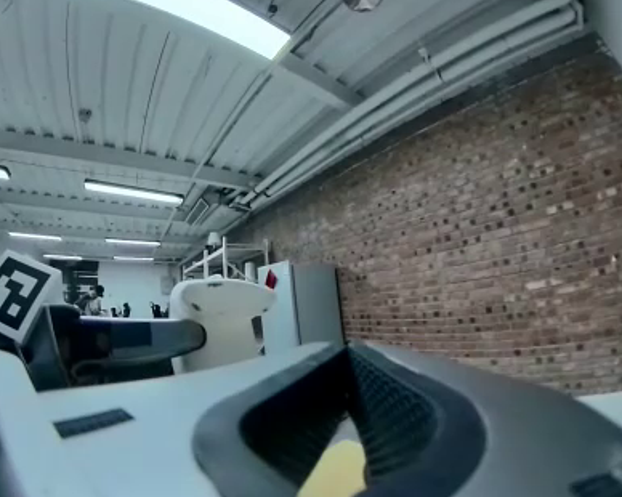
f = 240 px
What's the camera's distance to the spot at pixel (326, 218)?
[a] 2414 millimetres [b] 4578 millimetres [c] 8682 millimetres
a

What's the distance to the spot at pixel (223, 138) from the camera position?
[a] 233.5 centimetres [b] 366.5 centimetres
a

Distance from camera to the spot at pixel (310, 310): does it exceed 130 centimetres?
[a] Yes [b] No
a

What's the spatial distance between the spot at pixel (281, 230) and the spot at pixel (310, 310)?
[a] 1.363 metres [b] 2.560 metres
a

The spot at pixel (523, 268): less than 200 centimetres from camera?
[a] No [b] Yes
b

